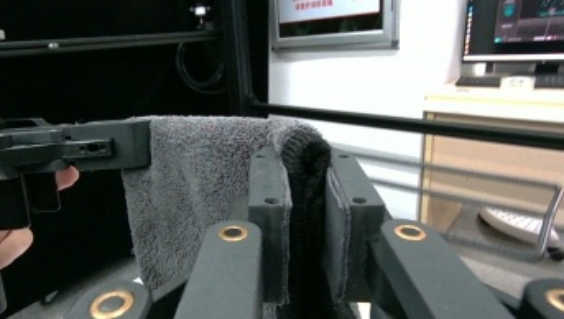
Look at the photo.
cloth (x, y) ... [208, 170]
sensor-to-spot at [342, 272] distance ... 8.3 centimeters
